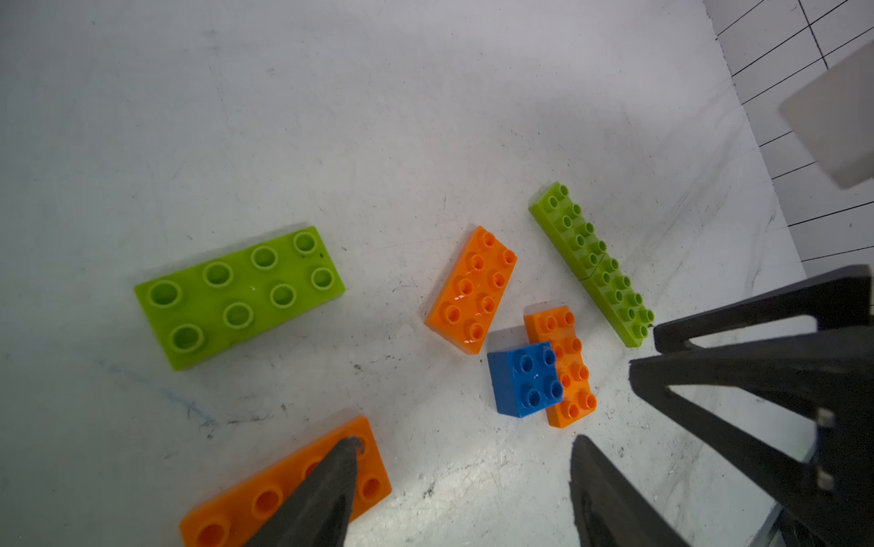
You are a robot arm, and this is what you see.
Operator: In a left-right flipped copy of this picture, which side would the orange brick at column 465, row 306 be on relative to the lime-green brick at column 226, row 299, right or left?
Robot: left
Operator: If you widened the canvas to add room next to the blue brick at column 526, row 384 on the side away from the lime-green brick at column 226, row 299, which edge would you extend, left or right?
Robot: right
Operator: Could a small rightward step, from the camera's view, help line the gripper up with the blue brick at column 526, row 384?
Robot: yes
